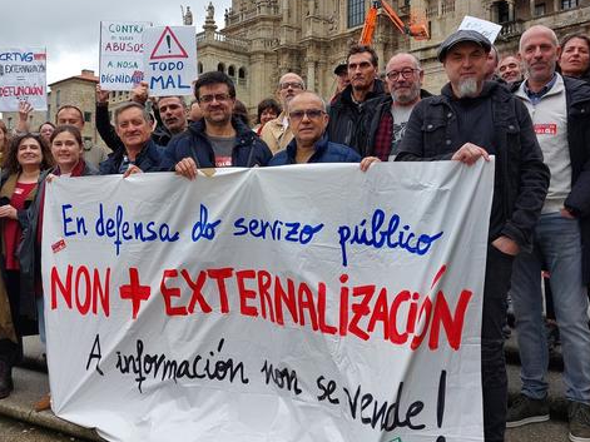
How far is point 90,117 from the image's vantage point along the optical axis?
58580 mm

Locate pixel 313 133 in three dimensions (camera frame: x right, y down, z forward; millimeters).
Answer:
(122, -565, 3912)

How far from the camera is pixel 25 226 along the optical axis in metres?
4.95

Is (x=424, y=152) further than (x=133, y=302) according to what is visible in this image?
No

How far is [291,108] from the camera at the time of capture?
3.90 m

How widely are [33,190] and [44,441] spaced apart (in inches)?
79.3

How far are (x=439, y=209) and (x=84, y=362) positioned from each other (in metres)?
2.74

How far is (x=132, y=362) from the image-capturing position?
4.10 metres

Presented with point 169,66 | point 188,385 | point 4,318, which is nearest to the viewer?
point 188,385

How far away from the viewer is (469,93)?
3221 millimetres

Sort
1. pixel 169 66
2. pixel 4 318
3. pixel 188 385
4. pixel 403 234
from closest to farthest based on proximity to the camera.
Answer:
pixel 403 234 → pixel 188 385 → pixel 4 318 → pixel 169 66

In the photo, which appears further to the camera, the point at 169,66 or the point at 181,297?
the point at 169,66

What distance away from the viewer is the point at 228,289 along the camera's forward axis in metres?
3.82

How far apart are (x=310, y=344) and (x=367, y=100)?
2.12m

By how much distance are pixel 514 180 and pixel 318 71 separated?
4840 centimetres

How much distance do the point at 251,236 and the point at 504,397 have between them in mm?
1718

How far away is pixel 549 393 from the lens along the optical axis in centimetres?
386

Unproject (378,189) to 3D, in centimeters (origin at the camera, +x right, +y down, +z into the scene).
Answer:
(46, -17, 332)

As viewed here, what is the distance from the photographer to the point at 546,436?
3387 mm

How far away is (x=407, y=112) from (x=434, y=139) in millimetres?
1134

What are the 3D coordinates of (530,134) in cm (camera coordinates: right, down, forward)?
(124, -46, 319)

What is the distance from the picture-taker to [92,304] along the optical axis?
14.3 feet
